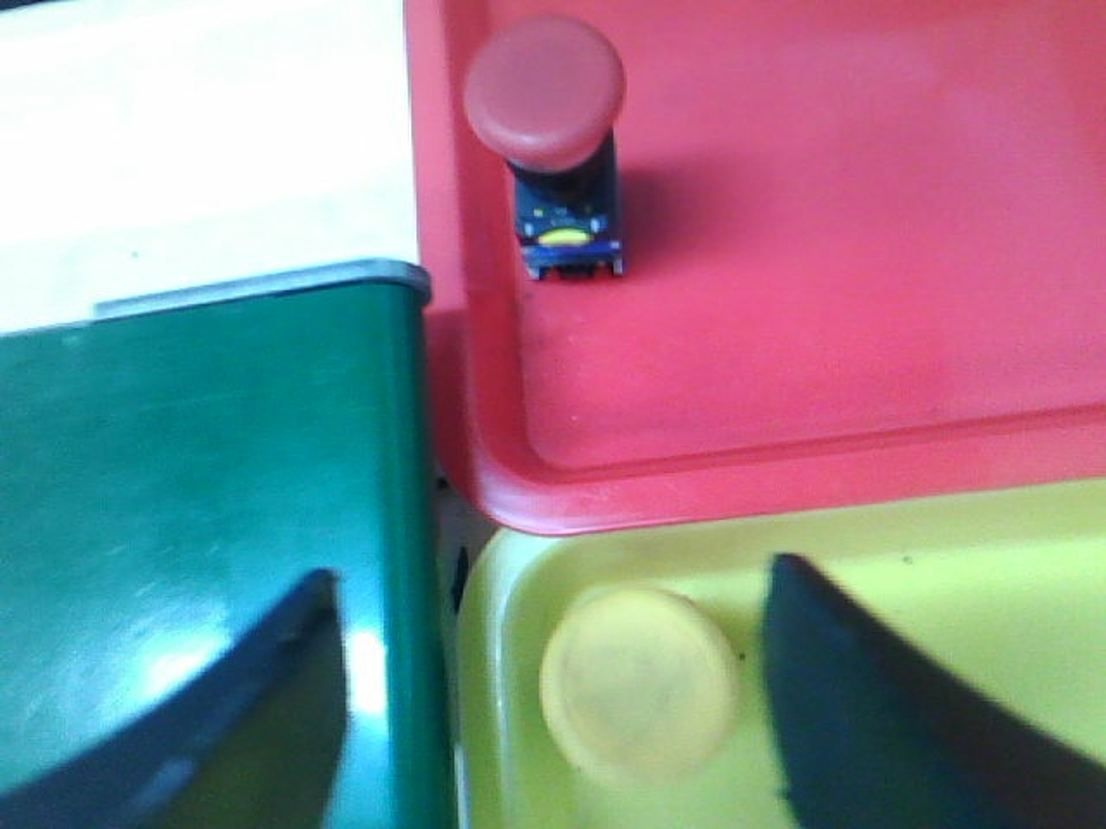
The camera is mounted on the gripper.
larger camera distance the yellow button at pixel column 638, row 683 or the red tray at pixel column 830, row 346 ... the red tray
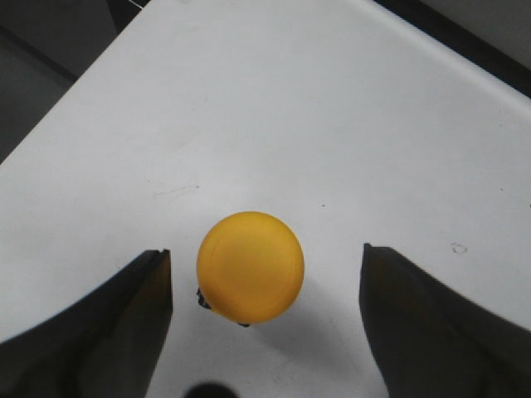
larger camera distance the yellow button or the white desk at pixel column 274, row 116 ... the white desk
